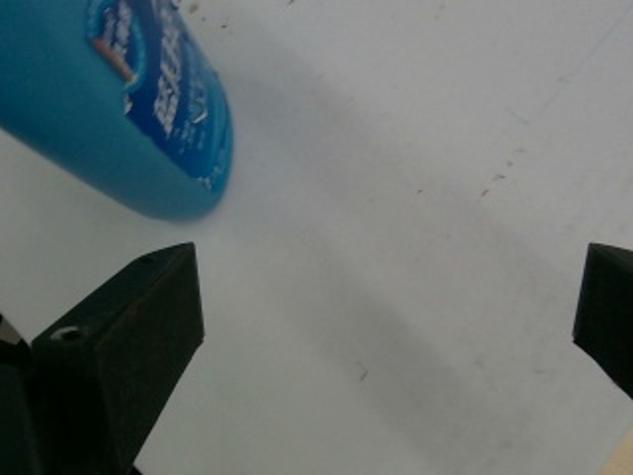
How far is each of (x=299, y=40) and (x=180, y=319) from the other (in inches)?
7.46

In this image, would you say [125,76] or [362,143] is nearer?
[125,76]

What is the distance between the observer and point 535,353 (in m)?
0.18

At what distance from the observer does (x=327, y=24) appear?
23.3cm

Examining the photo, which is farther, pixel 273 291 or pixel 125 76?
pixel 273 291

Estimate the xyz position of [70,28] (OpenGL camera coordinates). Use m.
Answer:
(-0.064, 0.054, -0.115)

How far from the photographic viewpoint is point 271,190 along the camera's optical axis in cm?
21.6

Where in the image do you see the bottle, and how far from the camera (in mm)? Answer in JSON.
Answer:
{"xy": [88, 97], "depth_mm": 129}

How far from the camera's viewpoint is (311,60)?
0.23 meters

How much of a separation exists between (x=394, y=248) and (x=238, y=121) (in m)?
0.10

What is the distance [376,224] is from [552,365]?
0.10 metres

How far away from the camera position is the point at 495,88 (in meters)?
0.21

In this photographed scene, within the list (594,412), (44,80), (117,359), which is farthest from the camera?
(594,412)

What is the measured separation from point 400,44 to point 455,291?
133 mm

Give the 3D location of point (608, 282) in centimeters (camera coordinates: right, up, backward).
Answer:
(5.9, -0.9, -8.3)

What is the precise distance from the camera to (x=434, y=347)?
0.19 meters

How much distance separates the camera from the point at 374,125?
21.7 centimetres

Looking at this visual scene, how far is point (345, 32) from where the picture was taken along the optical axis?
0.23 m
